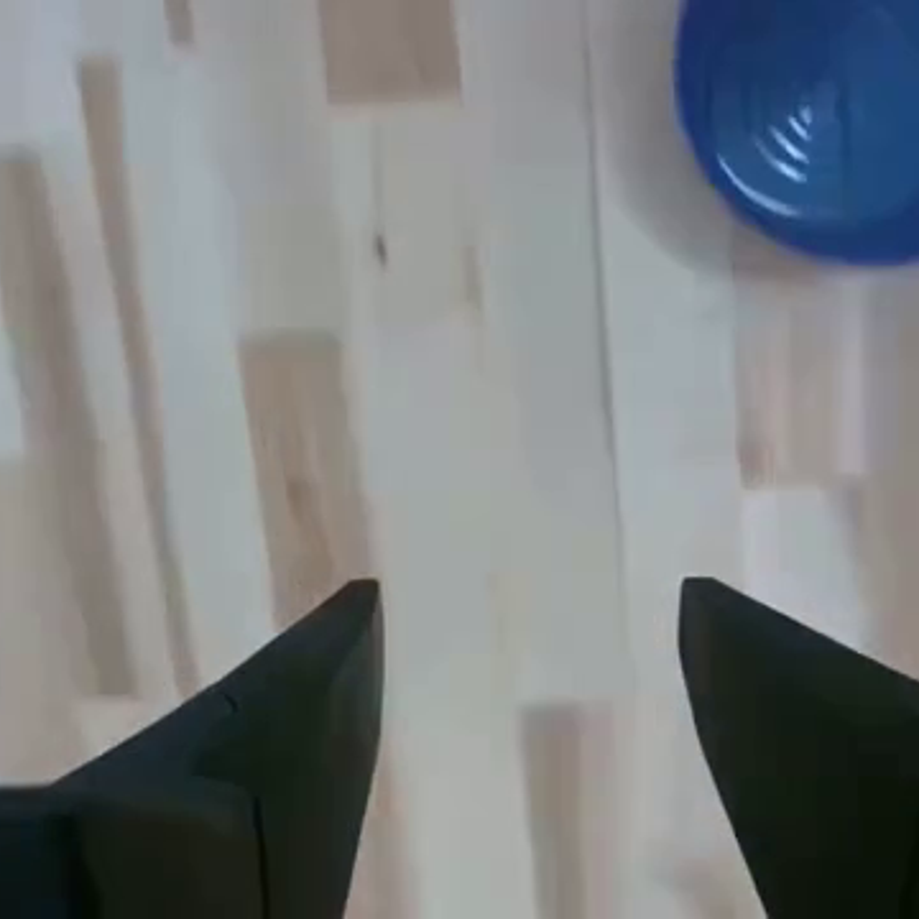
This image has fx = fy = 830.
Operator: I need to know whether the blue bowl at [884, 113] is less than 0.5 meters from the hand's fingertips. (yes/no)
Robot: Yes.
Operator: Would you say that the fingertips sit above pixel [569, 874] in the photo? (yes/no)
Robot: Yes.
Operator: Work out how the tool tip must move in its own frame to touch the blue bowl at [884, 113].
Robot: Right by 0.128 meters, then up by 0.068 meters, then forward by 0.192 meters.
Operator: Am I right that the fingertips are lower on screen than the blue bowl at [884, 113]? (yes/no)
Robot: Yes.
